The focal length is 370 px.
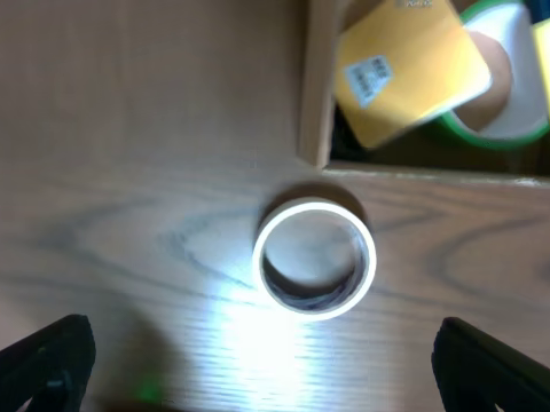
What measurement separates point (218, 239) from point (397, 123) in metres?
0.153

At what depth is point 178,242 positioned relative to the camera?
286 mm

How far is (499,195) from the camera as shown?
30.0 centimetres

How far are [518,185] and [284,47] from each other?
0.697 feet

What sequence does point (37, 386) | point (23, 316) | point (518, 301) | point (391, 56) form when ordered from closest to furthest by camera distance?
point (37, 386) < point (391, 56) < point (23, 316) < point (518, 301)

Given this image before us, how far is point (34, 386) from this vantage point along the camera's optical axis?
0.071 meters

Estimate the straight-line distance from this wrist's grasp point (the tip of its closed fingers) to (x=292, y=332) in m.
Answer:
0.224

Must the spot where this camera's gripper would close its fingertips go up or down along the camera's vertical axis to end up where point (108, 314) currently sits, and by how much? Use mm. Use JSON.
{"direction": "down", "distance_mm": 53}

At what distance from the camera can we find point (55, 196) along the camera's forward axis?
272 millimetres

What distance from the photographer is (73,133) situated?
10.43 inches

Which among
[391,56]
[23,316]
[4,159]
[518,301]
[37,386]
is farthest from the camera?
[518,301]

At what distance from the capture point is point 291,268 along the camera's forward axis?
0.296 m

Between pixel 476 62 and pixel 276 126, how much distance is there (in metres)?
0.130

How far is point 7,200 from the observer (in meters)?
0.270

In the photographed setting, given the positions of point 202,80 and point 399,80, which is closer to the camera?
point 399,80

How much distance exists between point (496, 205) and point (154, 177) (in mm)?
269

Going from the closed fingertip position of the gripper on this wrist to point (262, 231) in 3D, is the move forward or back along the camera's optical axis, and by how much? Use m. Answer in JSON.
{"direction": "forward", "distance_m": 0.176}

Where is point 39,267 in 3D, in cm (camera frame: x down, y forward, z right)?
(4.8, 28.1, -18.4)

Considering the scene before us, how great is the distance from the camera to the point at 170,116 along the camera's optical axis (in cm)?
26.8

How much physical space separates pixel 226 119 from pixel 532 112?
200 millimetres

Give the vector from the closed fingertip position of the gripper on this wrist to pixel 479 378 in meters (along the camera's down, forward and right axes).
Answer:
(0.002, -0.017, 0.047)

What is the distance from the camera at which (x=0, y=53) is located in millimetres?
251

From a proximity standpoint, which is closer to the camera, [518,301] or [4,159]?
[4,159]

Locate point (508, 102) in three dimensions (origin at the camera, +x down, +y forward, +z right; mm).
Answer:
(-74, 268, 165)

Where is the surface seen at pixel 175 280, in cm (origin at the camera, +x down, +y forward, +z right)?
(5.9, 29.1, -7.9)

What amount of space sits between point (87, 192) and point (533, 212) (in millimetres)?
351

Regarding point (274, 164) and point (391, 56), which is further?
point (274, 164)
